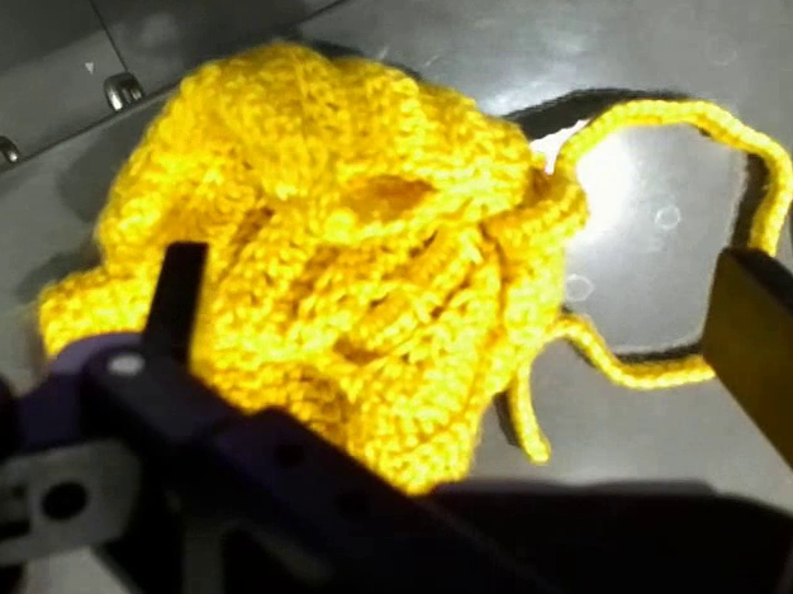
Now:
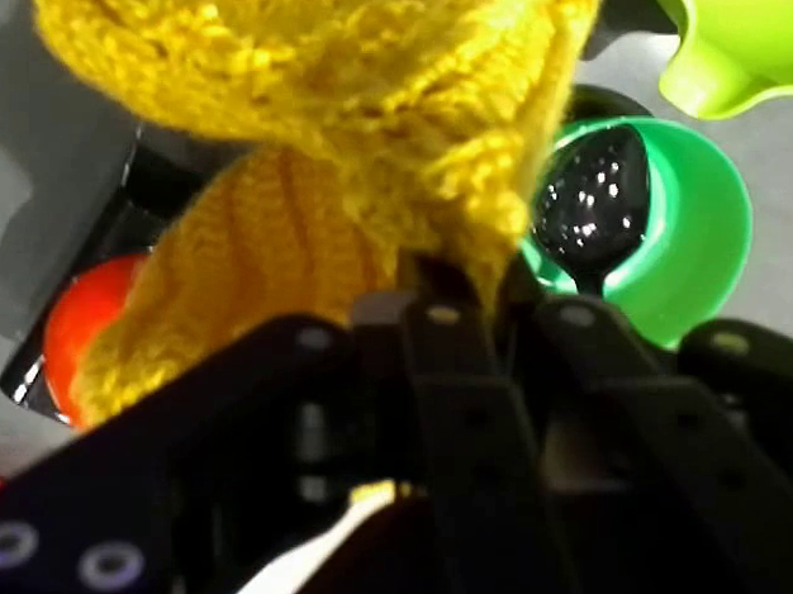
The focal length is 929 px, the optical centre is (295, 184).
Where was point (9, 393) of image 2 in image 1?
out of view
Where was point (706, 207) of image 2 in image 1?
out of view
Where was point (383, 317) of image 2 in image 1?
on the gripper
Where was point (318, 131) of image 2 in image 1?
out of view
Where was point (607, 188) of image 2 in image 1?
out of view
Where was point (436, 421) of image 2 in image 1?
on the gripper
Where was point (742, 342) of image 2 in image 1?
on the gripper
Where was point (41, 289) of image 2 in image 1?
out of view
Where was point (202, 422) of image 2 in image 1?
on the gripper
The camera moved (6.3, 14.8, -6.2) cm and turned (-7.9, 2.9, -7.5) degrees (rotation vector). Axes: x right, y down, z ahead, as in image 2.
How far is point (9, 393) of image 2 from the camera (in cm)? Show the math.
In image 1: out of view, so can't triangulate
Depth by eye ≈ 39.5 cm
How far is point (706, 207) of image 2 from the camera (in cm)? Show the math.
In image 1: out of view, so can't triangulate
Depth by eye ≈ 44.0 cm
